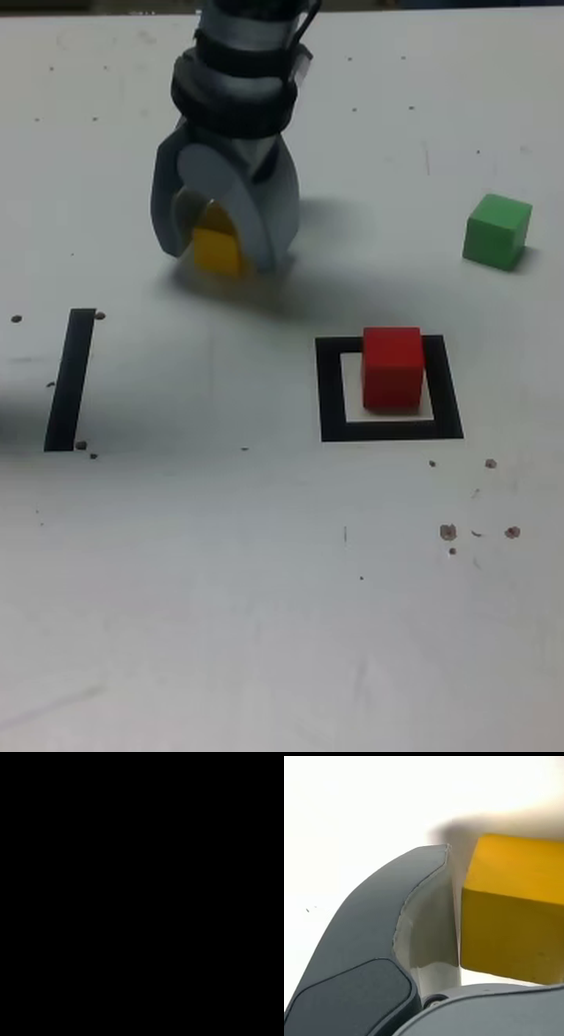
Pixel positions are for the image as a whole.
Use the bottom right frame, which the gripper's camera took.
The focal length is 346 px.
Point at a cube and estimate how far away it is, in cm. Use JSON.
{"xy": [524, 907], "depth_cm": 11.0}
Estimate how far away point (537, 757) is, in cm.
12.0
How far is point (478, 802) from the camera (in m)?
0.14
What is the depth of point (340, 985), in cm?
7.0
